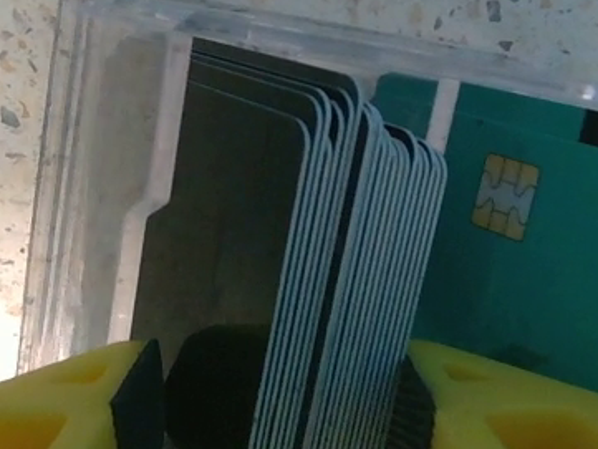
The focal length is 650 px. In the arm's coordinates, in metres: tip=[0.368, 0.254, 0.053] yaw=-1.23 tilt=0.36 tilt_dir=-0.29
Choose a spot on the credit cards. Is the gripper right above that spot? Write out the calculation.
Credit cards: pixel (350, 224)
Where the gripper would land: (270, 371)
Offset right in the image ≈ 0.005 m
Offset up in the image ≈ 0.027 m
Image right, in the arm's axes = (cos(yaw), sin(yaw)) = (cos(-1.23), sin(-1.23)) = (0.334, -0.942)
Image up, in the arm's axes = (-sin(yaw), cos(yaw)) = (0.942, 0.334)
Move = offset right · image right + offset up · image up = 0.005 · (0.334, -0.942) + 0.027 · (0.942, 0.334) = (0.027, 0.004) m
Goal = tip + move = (0.368, 0.254) + (0.027, 0.004) = (0.395, 0.258) m
Distance to move = √(0.027² + 0.004²) = 0.027 m
Lined up (within 0.02 m)? 0.027 ≥ 0.02, so no
